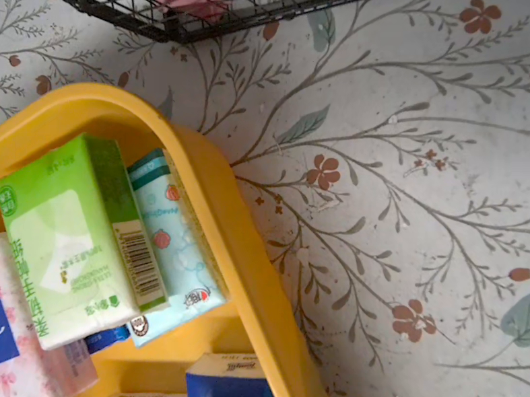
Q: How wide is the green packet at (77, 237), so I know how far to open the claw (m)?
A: 0.056
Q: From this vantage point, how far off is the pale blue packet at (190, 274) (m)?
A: 0.211
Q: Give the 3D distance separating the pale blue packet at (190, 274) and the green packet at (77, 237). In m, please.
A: 0.050
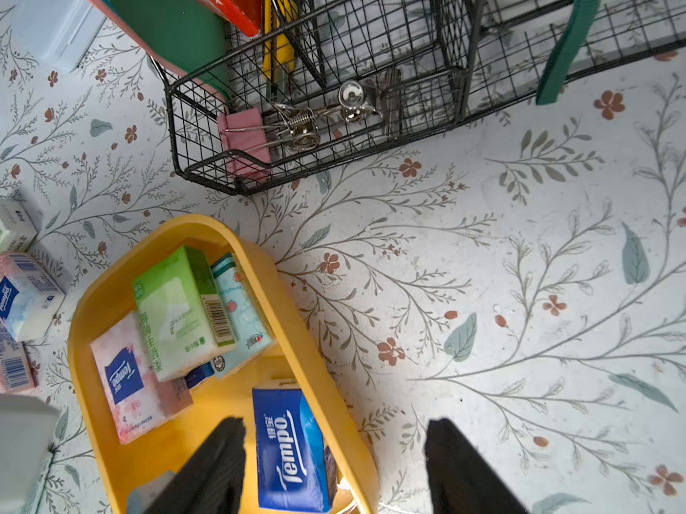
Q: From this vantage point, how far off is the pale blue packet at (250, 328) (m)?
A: 0.246
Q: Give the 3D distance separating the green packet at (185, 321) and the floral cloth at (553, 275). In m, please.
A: 0.249
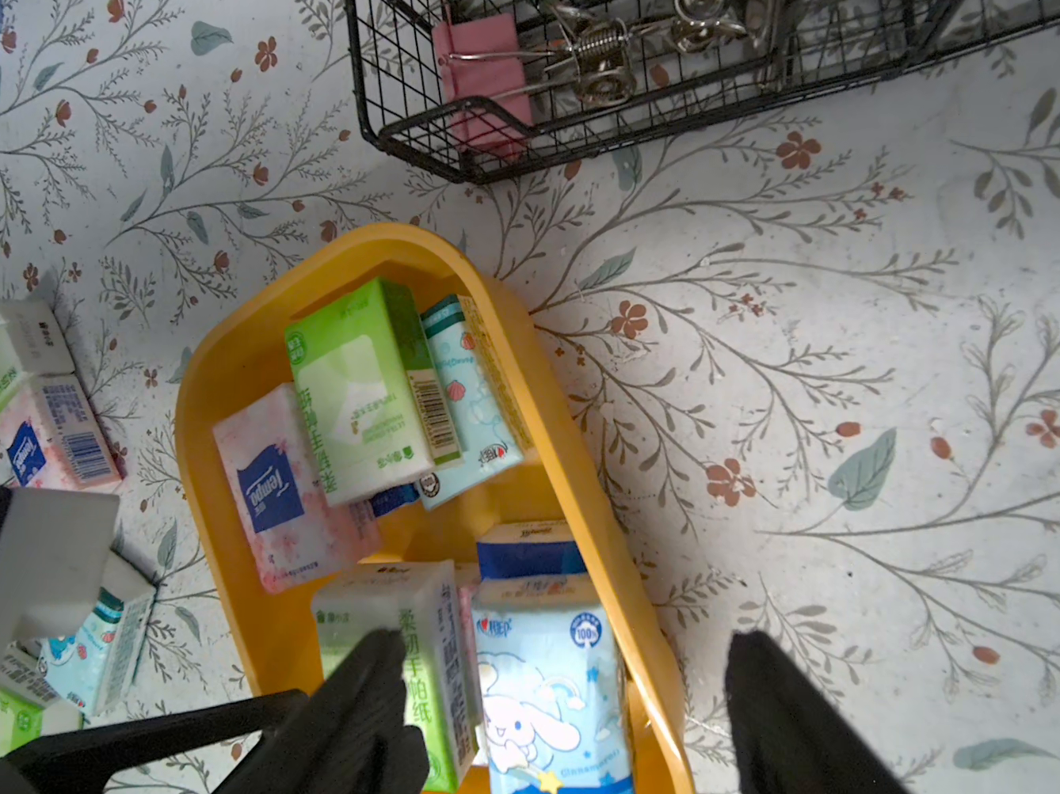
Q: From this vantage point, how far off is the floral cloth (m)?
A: 0.201
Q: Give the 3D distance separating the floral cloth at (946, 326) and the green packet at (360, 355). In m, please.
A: 0.225
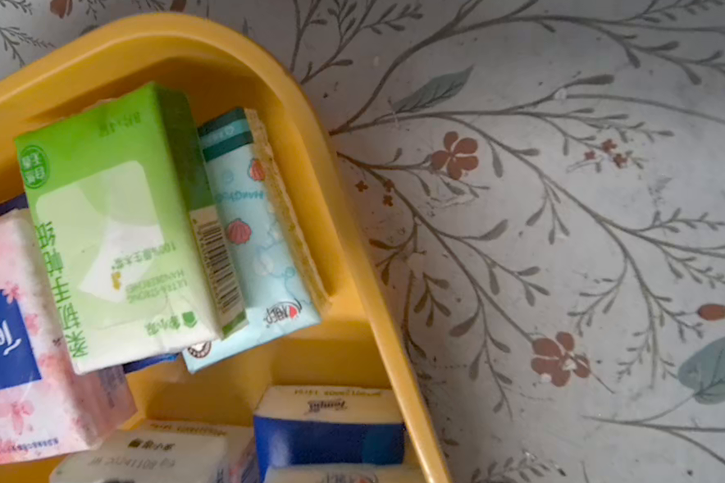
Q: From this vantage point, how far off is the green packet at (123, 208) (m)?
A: 0.165
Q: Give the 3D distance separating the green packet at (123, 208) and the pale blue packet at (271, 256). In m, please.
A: 0.051
